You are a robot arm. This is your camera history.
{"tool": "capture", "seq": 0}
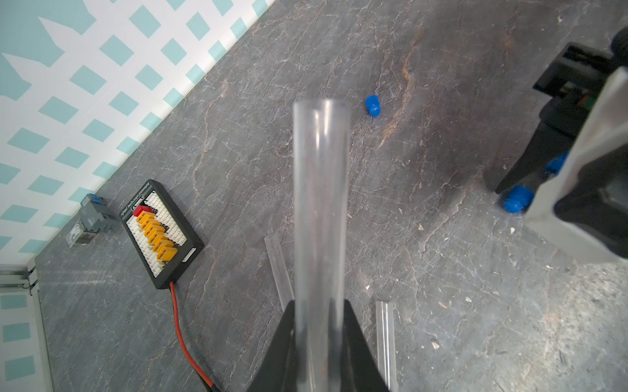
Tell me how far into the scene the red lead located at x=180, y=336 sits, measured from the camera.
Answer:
0.241m.
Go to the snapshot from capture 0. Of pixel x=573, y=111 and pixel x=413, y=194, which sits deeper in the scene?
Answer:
Pixel x=413, y=194.
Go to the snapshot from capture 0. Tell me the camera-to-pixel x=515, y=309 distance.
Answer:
0.179m.
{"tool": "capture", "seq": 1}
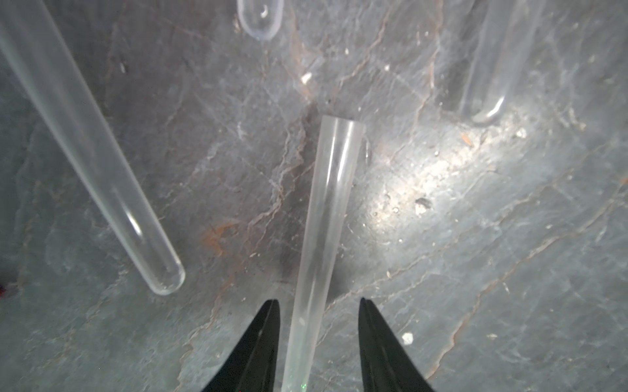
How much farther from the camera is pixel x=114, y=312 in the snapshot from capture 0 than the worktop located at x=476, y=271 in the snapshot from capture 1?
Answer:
0.186m.
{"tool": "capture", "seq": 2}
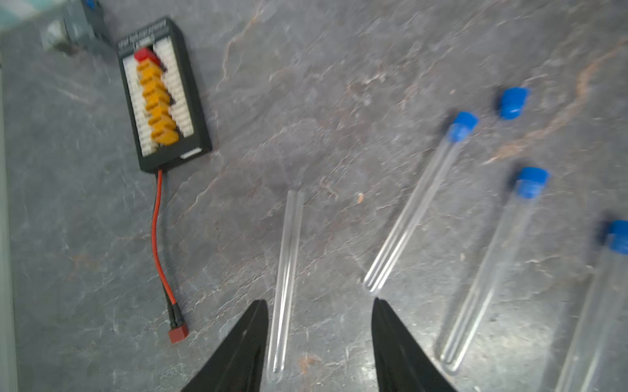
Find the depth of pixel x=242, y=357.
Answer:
0.075m.
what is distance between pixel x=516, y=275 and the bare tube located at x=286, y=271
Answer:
0.185m.
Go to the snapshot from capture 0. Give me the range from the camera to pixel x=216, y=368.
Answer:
0.233m.
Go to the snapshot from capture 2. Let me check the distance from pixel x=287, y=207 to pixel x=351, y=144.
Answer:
0.081m.
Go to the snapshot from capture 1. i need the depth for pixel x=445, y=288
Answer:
0.110m.
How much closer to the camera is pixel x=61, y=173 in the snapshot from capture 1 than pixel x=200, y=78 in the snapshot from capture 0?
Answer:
0.347m.
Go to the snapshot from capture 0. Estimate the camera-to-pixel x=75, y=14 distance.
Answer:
0.291m.
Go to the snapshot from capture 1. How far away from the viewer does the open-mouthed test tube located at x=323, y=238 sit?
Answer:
0.100m.
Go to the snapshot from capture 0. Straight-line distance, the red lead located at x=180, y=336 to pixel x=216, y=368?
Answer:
0.052m.
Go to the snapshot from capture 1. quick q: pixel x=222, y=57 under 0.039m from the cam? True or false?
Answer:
False.
